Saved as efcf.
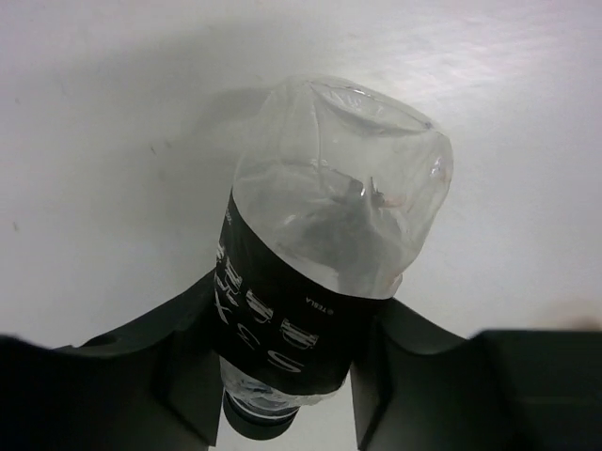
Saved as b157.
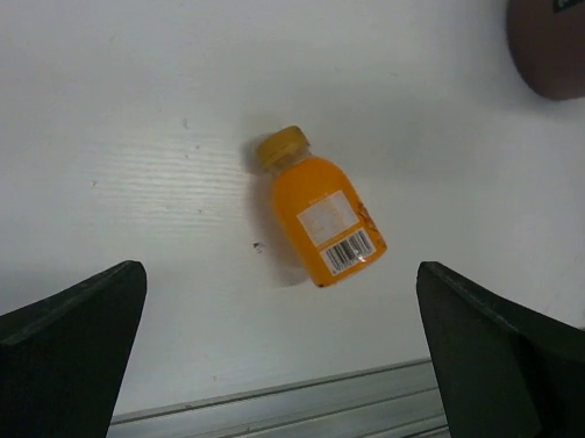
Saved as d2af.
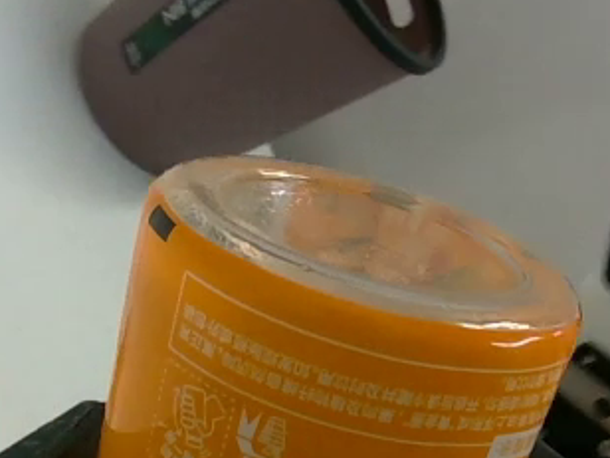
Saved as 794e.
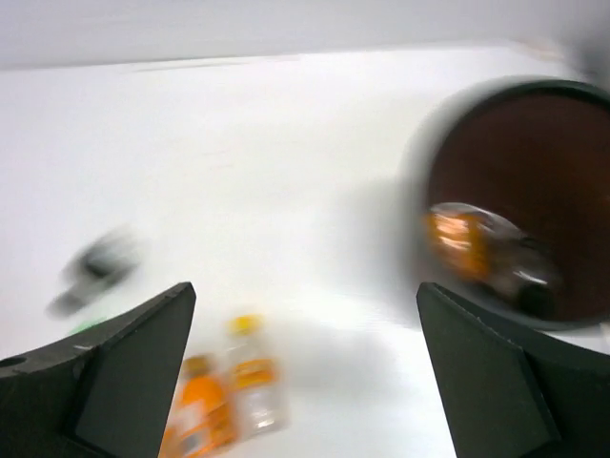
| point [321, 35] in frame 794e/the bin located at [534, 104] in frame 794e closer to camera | The bin located at [534, 104] in frame 794e. |
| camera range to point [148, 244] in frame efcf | 7.1 in. |
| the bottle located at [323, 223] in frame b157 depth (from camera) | 12.3 in. |
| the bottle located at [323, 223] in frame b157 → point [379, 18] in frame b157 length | 8.6 in. |
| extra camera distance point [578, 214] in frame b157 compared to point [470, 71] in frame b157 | 3.1 in. |
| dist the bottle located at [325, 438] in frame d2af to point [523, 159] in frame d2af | 27.8 in. |
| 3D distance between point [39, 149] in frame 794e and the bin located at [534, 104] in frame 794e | 28.9 in. |
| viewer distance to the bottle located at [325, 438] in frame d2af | 3.3 in. |
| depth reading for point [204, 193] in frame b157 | 13.3 in. |
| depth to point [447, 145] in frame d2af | 31.1 in. |
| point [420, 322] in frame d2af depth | 3.3 in. |
